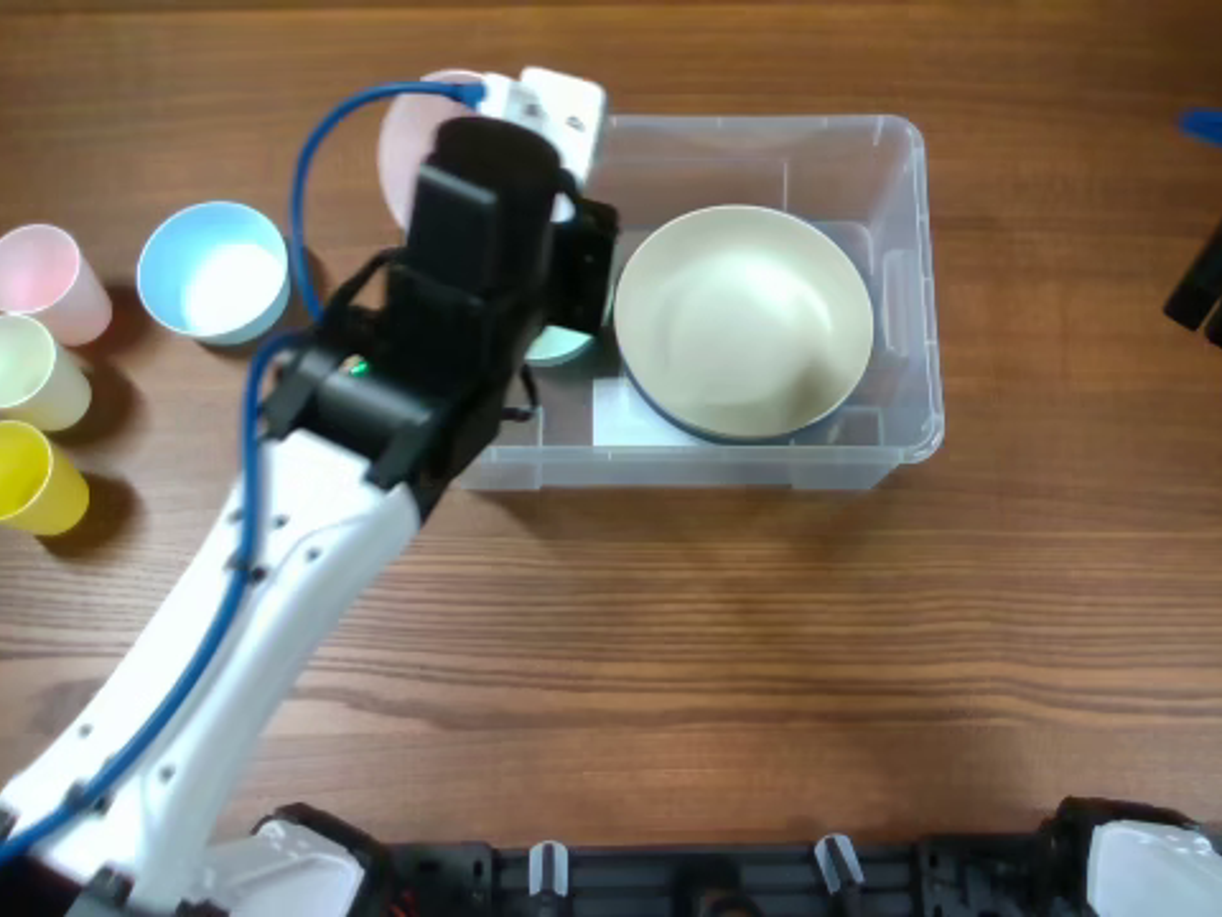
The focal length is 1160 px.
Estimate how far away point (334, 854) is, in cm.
66.3
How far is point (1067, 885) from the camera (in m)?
0.711
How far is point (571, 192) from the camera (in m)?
0.624
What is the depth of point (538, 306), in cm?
57.3
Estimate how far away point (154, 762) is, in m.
0.407
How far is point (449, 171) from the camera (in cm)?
47.0
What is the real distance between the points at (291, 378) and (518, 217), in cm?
11.5
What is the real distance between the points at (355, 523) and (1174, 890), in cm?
44.1
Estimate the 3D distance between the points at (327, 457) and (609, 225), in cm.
22.2
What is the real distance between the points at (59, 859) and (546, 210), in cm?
30.7
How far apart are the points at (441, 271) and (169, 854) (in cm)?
24.6
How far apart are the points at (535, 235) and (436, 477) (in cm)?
11.3
